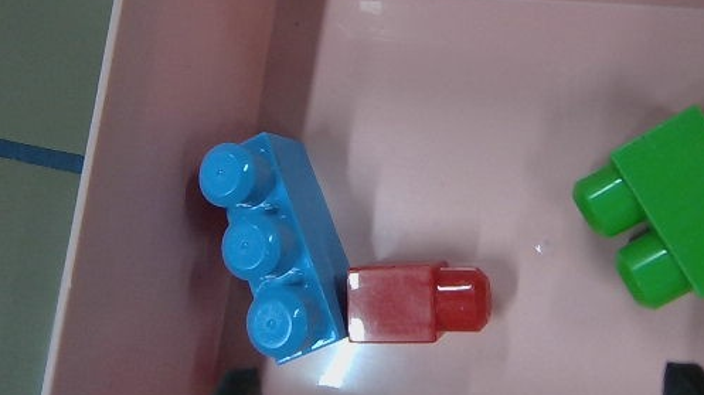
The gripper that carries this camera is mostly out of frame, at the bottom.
Should the end effector go left or right so it's aligned with the box near <461, 30>? -> right
How far does the hand need to go straight ahead to be even with the box near <461, 30>? -> 160 mm
